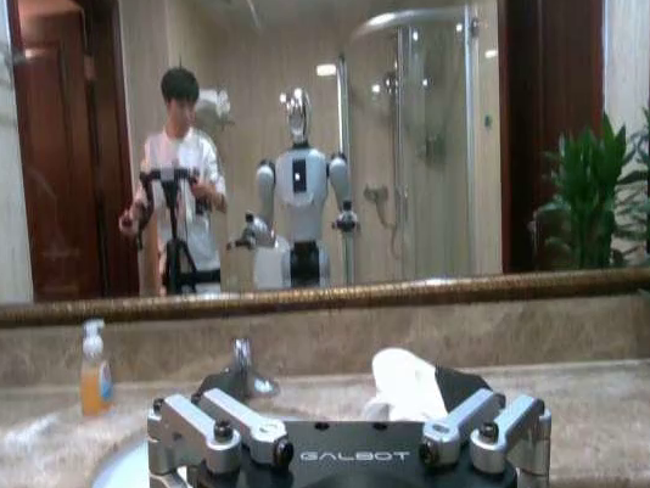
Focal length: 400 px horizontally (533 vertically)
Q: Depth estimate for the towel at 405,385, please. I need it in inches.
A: 30
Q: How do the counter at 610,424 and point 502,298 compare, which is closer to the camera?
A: counter at 610,424
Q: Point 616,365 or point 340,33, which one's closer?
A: point 616,365
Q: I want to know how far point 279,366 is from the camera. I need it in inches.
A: 40
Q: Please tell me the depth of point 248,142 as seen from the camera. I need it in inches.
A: 134
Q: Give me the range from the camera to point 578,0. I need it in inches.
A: 63
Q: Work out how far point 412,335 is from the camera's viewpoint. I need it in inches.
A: 39
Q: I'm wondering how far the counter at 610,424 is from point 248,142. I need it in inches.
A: 120
